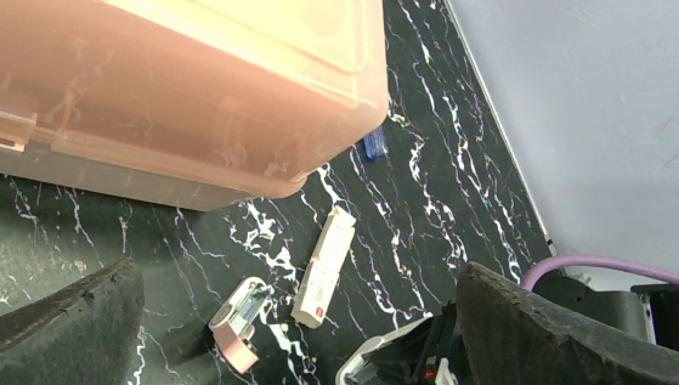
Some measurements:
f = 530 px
pixel 162,57 depth from viewpoint: 0.229m
pixel 442,109 minus pixel 162,33 depth: 0.526m
farther from camera (pixel 317,324 vs pixel 119,190): pixel 317,324
pixel 408,375 vs pixel 493,35 nearer: pixel 408,375
